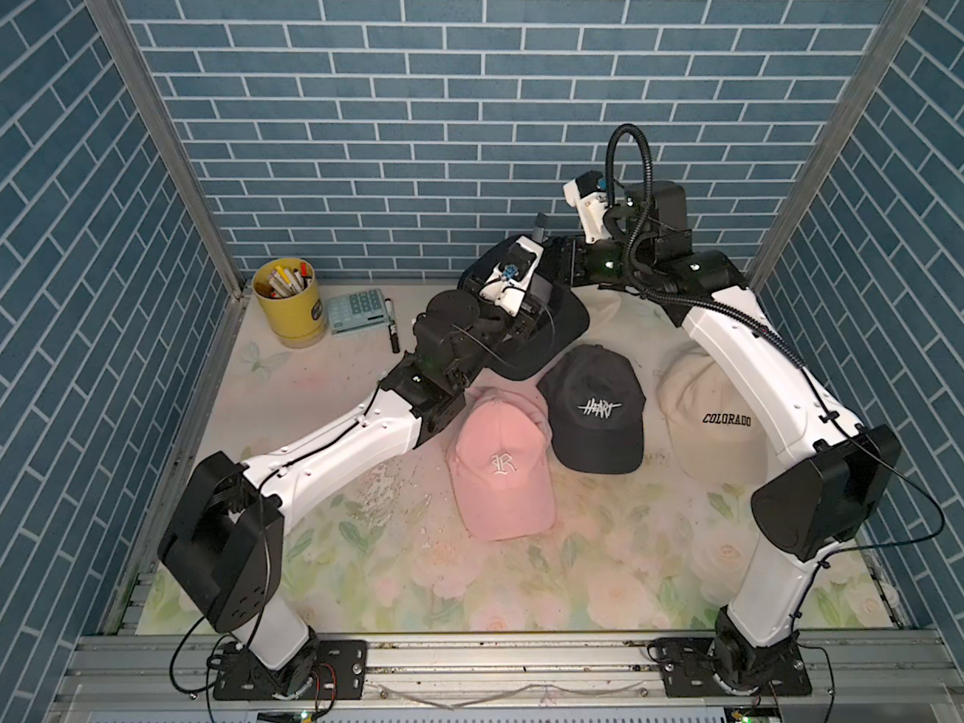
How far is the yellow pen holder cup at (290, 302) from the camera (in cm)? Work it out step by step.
Actual size ≈ 18.0 cm
Opposite edges: (290, 257), (290, 347)
Apparent size = 347 − 257 = 90 px
Focal length ≈ 540 px
Distance from the camera = focal length × actual size ÷ apparent size = 540 × 18.0 ÷ 90 = 108.0 cm
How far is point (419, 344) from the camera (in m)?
0.587
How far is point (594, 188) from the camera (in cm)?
69.7
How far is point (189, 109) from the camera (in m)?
0.948
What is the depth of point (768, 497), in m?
0.517
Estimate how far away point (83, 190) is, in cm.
78.4
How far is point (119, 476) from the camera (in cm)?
85.3
